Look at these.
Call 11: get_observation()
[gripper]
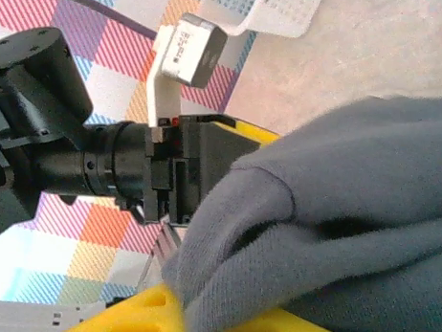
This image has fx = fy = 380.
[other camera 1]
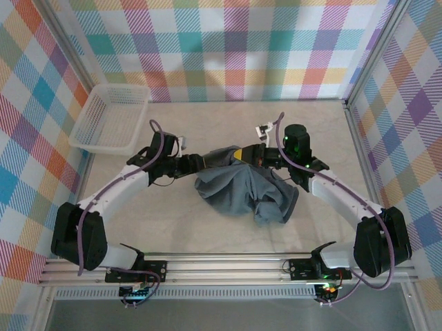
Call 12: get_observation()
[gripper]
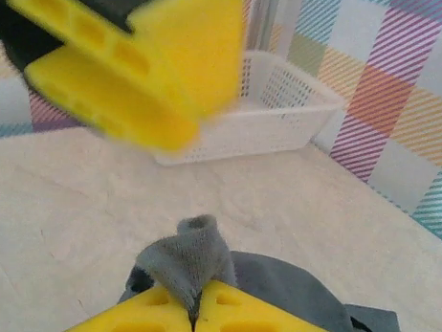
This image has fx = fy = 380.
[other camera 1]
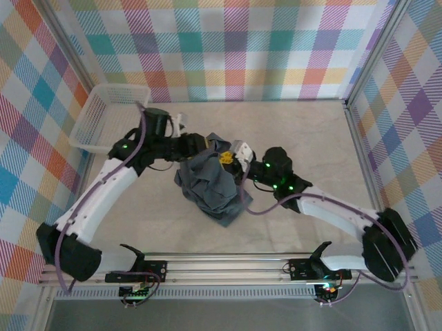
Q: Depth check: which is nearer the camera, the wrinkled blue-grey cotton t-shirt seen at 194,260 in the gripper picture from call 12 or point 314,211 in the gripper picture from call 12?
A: The wrinkled blue-grey cotton t-shirt seen at 194,260 in the gripper picture from call 12
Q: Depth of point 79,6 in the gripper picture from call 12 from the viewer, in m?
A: 0.075 meters
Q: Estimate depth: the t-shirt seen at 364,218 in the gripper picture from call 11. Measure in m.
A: 0.081 meters
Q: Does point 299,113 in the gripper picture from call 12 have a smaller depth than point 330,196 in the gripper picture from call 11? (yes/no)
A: No
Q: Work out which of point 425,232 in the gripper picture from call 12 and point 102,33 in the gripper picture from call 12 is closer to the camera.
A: Point 102,33 in the gripper picture from call 12
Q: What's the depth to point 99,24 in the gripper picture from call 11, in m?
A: 0.633 meters
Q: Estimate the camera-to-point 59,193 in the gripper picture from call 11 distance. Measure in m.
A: 0.278 meters
